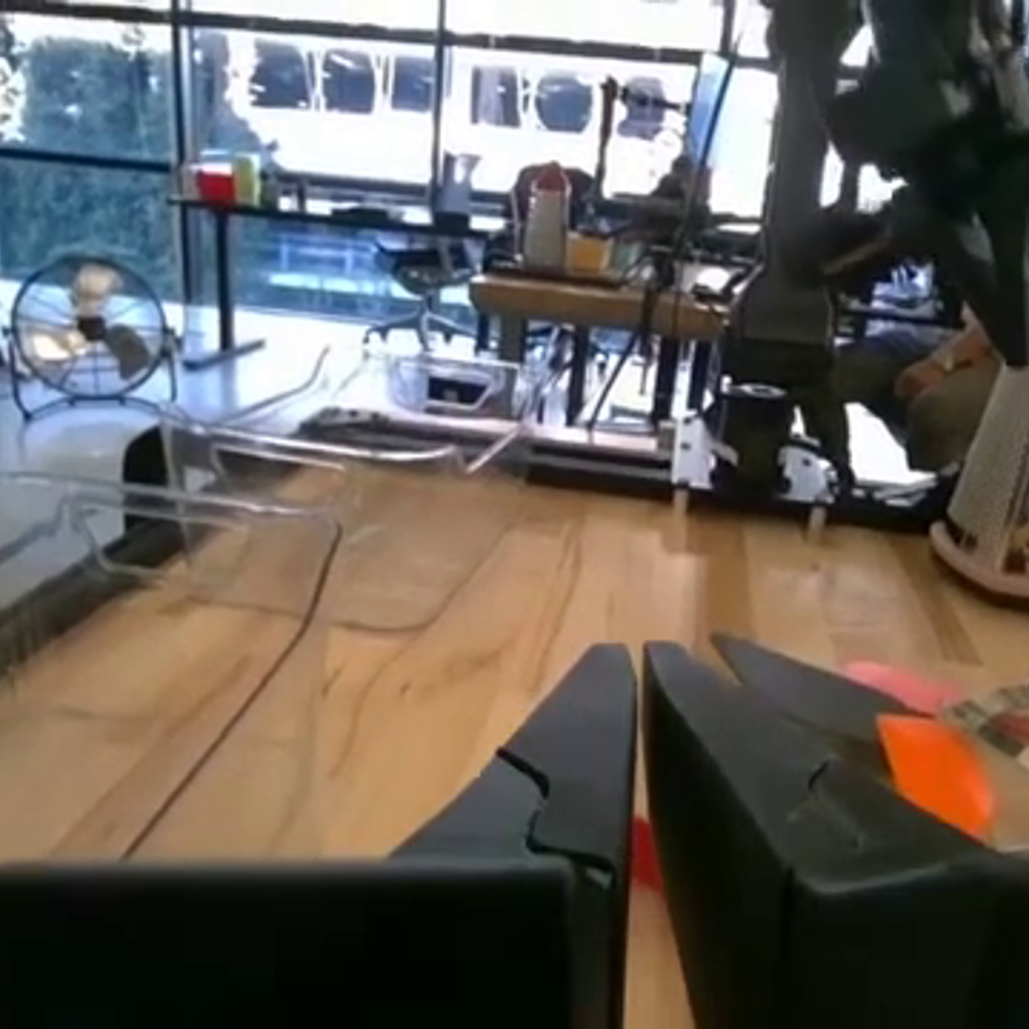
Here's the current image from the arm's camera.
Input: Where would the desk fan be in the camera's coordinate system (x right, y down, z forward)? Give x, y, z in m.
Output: (-1.999, -0.878, 3.931)
